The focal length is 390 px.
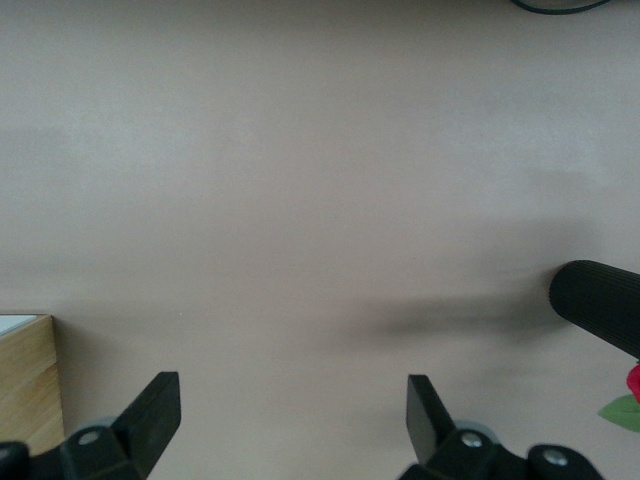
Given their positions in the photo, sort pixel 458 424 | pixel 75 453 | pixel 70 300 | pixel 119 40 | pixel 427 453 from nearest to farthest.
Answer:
pixel 75 453
pixel 427 453
pixel 119 40
pixel 70 300
pixel 458 424

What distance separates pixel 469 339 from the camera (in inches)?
23.48

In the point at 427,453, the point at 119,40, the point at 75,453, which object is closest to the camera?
the point at 75,453

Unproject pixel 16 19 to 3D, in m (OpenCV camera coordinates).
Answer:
(-0.410, -0.298, 0.517)

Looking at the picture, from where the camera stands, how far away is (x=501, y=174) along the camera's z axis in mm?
558

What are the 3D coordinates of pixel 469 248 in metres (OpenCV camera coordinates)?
(0.219, 0.010, 0.575)

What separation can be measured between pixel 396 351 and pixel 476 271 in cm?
17.2

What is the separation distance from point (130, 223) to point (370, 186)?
35.3 centimetres

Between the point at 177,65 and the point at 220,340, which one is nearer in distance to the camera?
the point at 177,65

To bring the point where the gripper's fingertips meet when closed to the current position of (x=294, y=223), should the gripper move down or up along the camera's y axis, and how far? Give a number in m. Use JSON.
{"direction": "up", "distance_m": 0.086}

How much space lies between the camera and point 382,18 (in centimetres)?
52.4

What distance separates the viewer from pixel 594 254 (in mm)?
579

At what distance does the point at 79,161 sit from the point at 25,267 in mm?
181

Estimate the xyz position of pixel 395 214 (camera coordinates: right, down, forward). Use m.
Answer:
(0.106, -0.040, 0.565)

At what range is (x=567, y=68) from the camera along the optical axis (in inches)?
21.14

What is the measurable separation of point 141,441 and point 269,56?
51.8cm

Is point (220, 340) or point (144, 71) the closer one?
point (144, 71)

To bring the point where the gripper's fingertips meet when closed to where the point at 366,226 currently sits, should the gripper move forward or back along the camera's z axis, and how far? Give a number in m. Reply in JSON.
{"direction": "forward", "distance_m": 0.403}

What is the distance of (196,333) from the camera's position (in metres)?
0.59

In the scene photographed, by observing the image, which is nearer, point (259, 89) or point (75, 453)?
point (75, 453)

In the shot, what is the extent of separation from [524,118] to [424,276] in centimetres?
26.7

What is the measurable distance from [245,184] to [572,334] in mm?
551

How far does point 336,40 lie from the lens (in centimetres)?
52.7

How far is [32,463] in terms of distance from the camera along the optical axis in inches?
4.06

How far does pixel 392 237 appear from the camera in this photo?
57.0cm

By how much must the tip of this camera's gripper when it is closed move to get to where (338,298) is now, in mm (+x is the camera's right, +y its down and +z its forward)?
(35, 26, 419)

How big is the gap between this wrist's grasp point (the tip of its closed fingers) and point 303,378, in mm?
465
